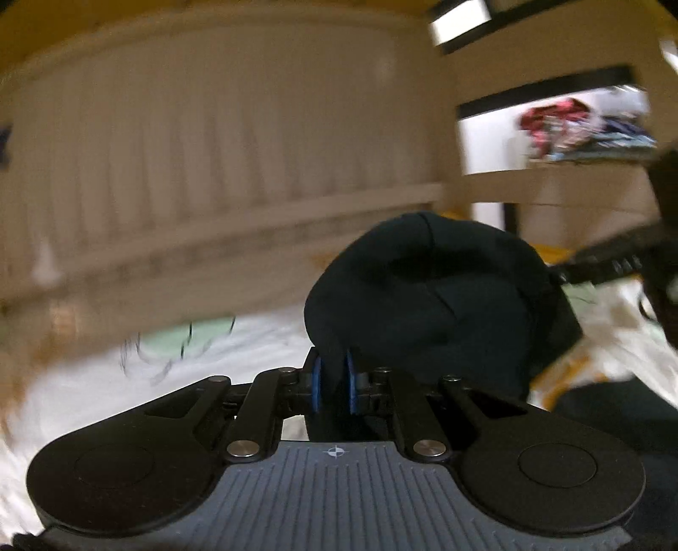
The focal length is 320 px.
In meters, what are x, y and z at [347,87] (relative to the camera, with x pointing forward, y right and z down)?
(0.964, 0.043, -0.691)

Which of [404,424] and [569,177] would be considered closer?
[404,424]

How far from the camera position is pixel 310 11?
33.34 inches

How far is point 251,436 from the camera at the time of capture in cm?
6.4

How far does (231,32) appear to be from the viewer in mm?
773

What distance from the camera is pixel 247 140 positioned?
2.907ft

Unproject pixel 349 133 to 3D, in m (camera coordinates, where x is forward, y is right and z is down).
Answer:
(1.003, 0.049, -0.514)

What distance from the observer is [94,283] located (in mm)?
766

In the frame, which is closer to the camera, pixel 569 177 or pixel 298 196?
pixel 569 177

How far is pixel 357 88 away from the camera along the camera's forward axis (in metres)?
0.979

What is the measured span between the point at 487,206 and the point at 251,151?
0.805 m

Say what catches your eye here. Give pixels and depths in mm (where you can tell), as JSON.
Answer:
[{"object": "dark garment", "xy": [432, 293]}, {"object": "bed", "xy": [254, 352], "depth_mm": 477}]

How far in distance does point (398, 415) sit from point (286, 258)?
2.938 ft

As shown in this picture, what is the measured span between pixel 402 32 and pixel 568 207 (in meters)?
0.964

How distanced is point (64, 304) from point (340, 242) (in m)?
0.918

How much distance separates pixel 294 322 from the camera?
567 mm

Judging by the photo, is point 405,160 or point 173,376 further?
point 405,160

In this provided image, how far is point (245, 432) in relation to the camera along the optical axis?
6.5cm
